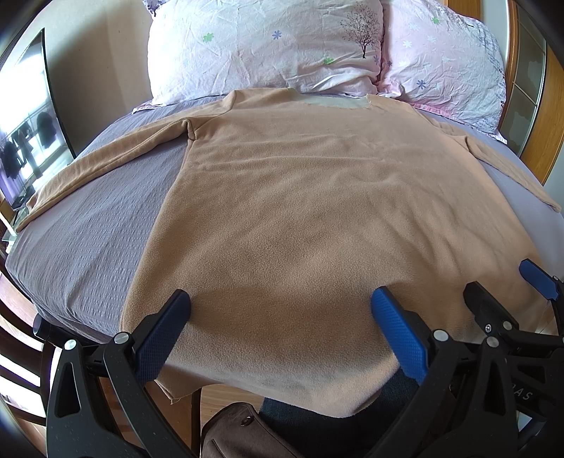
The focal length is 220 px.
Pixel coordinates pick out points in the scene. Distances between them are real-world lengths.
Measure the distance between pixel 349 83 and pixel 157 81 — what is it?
40.0 cm

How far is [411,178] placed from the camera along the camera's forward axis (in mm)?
170

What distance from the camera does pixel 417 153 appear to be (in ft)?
0.67

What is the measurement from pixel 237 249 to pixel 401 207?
4.67 inches

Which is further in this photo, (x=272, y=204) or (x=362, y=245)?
(x=272, y=204)

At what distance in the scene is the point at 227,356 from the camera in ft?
0.28

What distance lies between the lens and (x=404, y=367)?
0.199 feet

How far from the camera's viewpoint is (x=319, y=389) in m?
0.08

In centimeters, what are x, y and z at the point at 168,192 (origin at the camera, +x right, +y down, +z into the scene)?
(-8.7, -3.0, 15.2)

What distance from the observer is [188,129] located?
0.21 meters

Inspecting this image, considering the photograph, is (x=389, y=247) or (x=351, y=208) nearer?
(x=389, y=247)

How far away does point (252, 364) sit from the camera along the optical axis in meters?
0.08

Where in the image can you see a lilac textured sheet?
[88,226]

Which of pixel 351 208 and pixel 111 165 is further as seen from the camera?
pixel 111 165

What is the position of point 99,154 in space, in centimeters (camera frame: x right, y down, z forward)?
(-24.6, -10.5, 20.7)

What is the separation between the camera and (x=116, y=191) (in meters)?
0.18

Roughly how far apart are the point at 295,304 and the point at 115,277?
0.12 meters

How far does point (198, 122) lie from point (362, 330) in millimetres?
253
